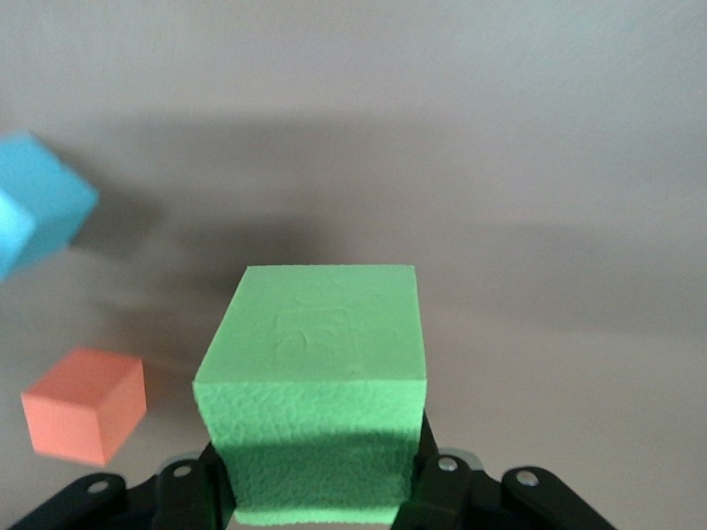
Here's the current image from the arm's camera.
- What's the distance from my viewpoint to the point at (328, 443)? Spell it out.
- eleven centimetres
- Find the matte light blue cube and give the pixel.
- (35, 213)
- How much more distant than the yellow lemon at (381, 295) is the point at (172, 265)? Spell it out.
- not in this picture
- quick check: the point at (482, 204) or the point at (252, 288) closer to cam?
- the point at (252, 288)
